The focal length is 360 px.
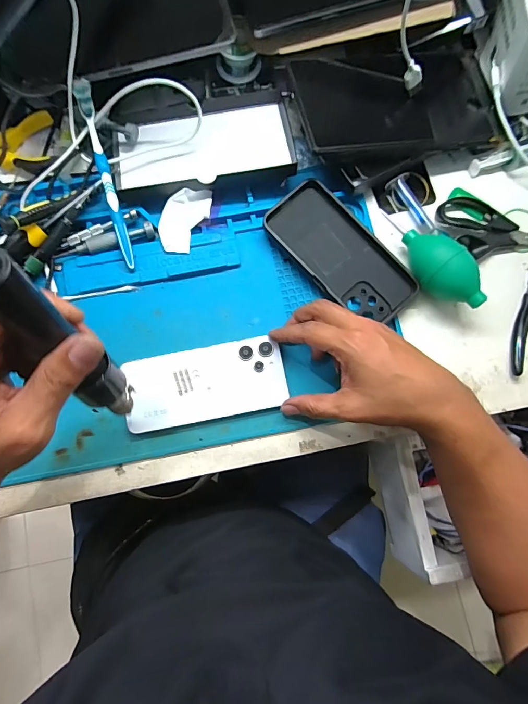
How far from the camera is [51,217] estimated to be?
37.6 centimetres

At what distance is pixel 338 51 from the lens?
0.48 meters

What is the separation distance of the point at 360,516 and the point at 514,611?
215 mm

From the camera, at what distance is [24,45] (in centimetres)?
40.4

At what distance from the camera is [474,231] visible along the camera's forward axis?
43.0 cm

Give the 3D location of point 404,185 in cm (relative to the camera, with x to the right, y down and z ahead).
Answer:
(15.5, -18.2, 43.8)

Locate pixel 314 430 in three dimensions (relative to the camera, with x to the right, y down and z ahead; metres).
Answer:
(0.051, 0.085, 0.368)

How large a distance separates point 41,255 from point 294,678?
42.8cm

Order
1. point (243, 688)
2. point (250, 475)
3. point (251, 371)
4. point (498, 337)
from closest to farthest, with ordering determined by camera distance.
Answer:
point (243, 688) < point (251, 371) < point (498, 337) < point (250, 475)

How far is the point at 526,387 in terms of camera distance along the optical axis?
1.288 ft

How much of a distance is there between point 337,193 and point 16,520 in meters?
1.19

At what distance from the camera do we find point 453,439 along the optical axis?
0.29 m

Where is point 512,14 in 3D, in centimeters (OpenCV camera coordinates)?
(25.0, -33.8, 42.8)

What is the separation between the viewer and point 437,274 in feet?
1.24

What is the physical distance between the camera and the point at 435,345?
401 mm

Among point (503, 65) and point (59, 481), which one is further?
point (503, 65)

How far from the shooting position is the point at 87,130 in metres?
0.39

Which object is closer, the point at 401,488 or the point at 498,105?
the point at 401,488

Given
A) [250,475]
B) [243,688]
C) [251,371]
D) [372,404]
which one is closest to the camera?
[243,688]

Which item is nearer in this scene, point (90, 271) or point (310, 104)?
point (90, 271)

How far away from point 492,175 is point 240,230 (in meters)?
0.30

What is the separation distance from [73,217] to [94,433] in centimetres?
22.8

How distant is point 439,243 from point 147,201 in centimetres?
31.0
